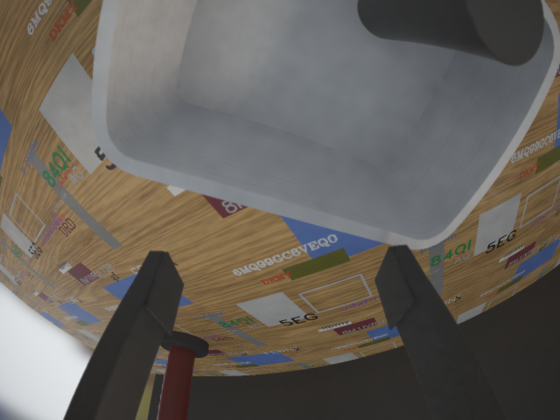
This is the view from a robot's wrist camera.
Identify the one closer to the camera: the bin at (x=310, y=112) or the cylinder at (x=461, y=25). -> the cylinder
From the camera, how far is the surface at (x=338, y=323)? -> 31.3 cm
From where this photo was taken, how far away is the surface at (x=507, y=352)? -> 30.5 cm
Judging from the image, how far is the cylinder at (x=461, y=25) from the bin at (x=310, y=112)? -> 10.0 cm
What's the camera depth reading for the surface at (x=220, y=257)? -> 21.8 cm
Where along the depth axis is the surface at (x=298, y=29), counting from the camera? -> 10.2 cm
